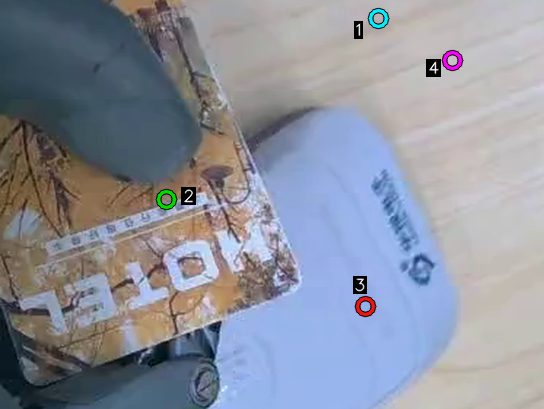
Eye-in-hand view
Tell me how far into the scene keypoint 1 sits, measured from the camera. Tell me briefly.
0.208 m.
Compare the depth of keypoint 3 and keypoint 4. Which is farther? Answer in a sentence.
Keypoint 4 is more distant.
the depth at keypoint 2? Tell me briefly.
Roughly 0.125 m.
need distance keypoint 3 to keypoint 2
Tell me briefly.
roughly 0.084 m
